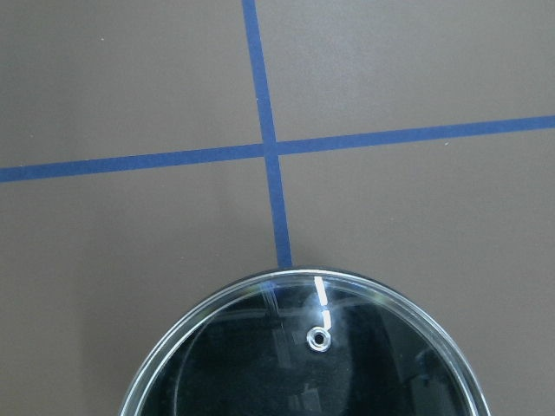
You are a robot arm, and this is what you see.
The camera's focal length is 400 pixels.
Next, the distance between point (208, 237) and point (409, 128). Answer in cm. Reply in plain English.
About 16.9 cm apart.
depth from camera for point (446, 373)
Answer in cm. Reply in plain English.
Its depth is about 20.9 cm.
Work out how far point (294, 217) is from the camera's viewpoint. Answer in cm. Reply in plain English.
About 28.6 cm.
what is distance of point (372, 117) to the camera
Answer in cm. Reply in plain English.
30.1 cm from the camera.
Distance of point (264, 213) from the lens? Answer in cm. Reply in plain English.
Maybe 28.5 cm.
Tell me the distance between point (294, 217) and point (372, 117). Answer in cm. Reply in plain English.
approx 9.7 cm
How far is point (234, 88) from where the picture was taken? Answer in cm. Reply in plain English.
That's 29.6 cm.
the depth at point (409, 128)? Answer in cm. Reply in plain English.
Roughly 30.3 cm.
